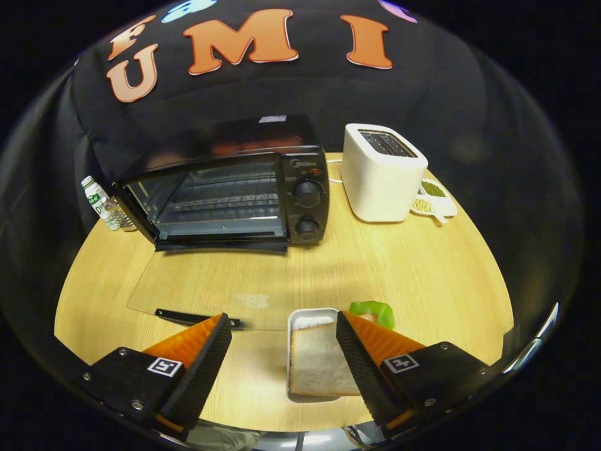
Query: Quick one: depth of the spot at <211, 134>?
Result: Roughly 305 mm
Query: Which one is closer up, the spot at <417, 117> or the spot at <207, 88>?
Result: The spot at <207, 88>
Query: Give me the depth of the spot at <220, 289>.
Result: Roughly 303 mm
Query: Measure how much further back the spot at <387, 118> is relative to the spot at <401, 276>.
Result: Roughly 260 mm
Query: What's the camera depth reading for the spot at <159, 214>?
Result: Roughly 336 mm
